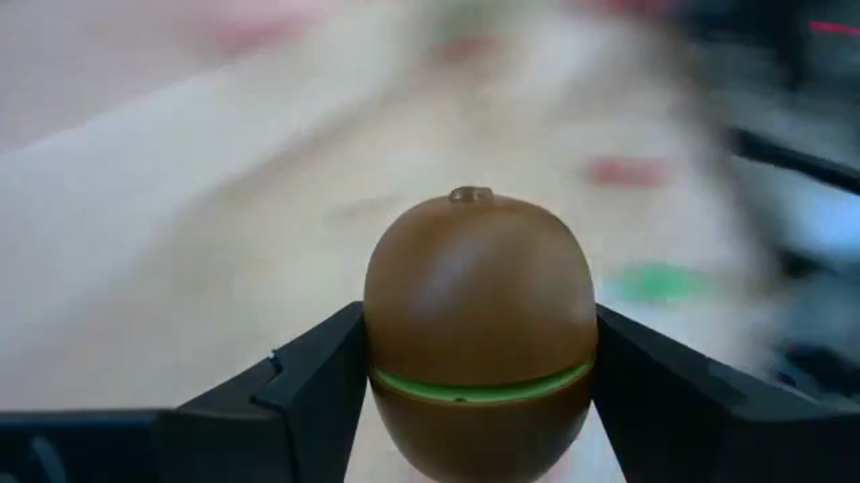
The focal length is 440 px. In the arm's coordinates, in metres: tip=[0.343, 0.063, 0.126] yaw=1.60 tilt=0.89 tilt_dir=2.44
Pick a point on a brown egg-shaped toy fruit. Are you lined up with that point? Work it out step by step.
Brown egg-shaped toy fruit: at (480, 333)
Spot straight below the gripper: (473, 322)
Offset right in the picture ≈ -0.021 m
Offset up in the picture ≈ -0.005 m
Picture right, in the arm's axes = (cos(yaw), sin(yaw)) = (cos(1.60), sin(1.60)) = (-0.029, 1.000)
Picture up, in the arm's axes = (-sin(yaw), cos(yaw)) = (-1.000, -0.029)
Move = offset right * picture right + offset up * picture up = -0.021 * (-0.029, 1.000) + (-0.005) * (-1.000, -0.029) = (0.006, -0.021) m
Goal = tip + move = (0.343, 0.063) + (0.006, -0.021) = (0.349, 0.042) m
Length of the move = sqrt(0.006^2 + (-0.021)^2) = 0.022 m
Lined up (within 0.02 m)? 0.022 >= 0.02, so no
